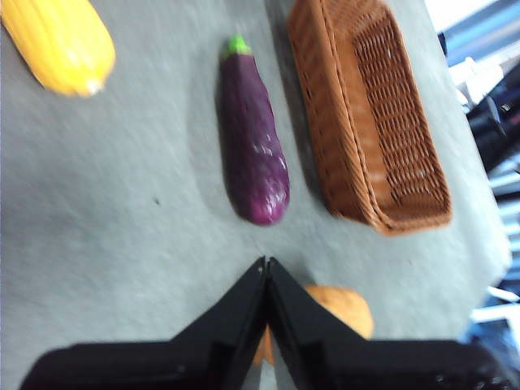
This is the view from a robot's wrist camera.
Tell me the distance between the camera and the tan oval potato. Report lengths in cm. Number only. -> 25.4
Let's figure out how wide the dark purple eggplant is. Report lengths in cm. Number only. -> 4.8
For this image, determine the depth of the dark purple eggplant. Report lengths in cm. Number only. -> 27.0
